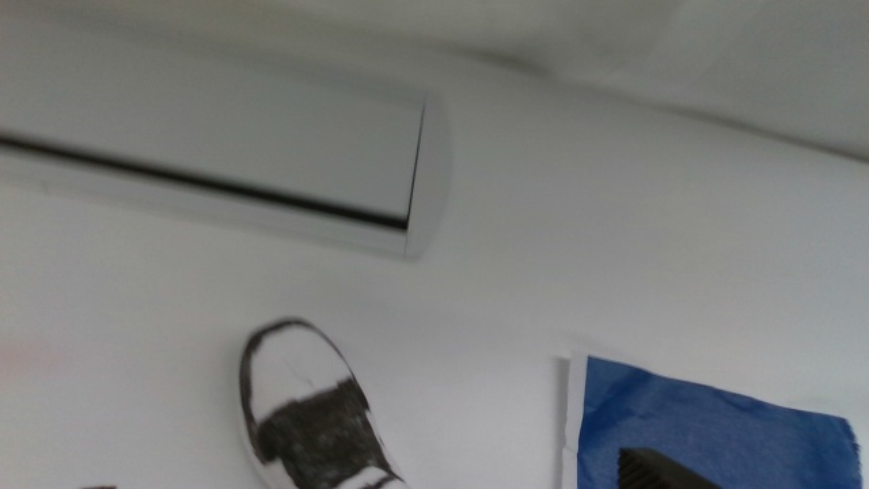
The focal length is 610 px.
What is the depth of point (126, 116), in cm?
34.5
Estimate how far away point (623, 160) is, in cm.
40.3
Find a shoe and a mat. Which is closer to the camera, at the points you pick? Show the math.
Shoe: pixel (306, 416), depth ≈ 28.3 cm
Mat: pixel (706, 428), depth ≈ 34.0 cm
Depths: 28.3 < 34.0
Closer: shoe
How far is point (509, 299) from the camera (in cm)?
34.7
